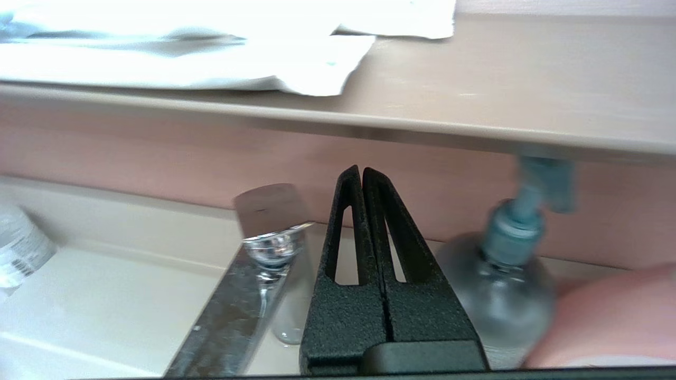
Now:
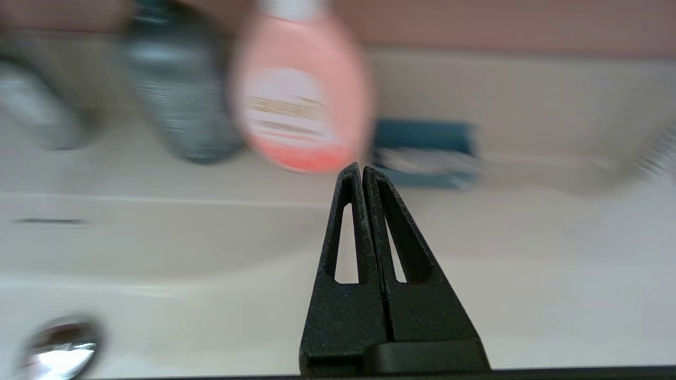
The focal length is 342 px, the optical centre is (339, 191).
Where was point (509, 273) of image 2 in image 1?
out of view
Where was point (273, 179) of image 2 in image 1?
out of view
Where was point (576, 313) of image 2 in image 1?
out of view
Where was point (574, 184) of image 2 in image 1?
out of view
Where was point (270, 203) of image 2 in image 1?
out of view
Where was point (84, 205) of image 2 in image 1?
out of view
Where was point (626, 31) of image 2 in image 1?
out of view
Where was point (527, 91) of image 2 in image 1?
out of view
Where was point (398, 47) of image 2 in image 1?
out of view
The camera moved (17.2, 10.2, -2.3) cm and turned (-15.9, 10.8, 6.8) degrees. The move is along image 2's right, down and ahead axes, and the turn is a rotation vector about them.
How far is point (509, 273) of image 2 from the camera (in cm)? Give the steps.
Match in image 1: out of view, so can't triangulate
Depth by eye ≈ 32.8 cm
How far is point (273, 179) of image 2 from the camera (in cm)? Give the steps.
Match in image 1: out of view, so can't triangulate
Depth by eye ≈ 31.3 cm
